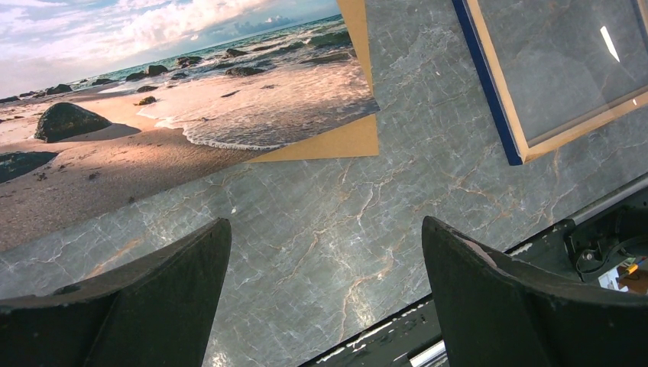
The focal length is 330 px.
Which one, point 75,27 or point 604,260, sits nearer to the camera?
point 75,27

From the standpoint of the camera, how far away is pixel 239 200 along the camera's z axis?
0.303 metres

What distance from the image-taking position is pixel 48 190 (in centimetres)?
25.6

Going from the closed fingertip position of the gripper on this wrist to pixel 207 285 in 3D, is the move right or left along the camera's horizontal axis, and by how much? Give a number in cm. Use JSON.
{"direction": "left", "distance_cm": 4.2}

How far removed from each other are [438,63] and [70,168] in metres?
0.372

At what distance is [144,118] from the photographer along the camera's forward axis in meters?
0.279

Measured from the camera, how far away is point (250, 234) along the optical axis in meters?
0.305

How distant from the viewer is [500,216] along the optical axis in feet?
1.285

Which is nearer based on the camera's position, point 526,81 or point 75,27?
point 75,27

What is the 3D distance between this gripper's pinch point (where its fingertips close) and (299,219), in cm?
17.2

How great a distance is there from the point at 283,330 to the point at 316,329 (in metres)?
0.032

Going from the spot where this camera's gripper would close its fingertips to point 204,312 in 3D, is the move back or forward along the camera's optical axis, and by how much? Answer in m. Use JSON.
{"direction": "back", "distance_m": 0.033}

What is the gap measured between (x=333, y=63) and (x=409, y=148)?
12.0cm

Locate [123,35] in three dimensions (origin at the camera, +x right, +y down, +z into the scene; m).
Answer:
(-0.175, -0.126, 0.277)

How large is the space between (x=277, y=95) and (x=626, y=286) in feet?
1.752

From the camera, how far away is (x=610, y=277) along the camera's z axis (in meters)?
0.441

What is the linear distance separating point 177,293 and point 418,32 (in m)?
0.370

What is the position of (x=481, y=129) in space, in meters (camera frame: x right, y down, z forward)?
(0.181, -0.065, 0.390)

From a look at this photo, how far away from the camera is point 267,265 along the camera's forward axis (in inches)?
12.12

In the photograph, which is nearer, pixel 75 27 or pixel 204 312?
pixel 204 312

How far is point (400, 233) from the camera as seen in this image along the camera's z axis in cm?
35.1

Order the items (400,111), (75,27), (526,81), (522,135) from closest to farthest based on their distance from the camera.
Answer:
(75,27), (400,111), (522,135), (526,81)

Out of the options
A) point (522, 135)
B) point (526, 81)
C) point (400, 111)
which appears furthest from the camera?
point (526, 81)

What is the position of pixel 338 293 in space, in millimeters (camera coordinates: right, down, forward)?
(10, 108, 328)

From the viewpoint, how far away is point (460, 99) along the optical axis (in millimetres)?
382

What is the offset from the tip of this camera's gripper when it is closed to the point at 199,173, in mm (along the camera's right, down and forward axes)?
(-112, -28, 140)

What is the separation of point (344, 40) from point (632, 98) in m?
0.419
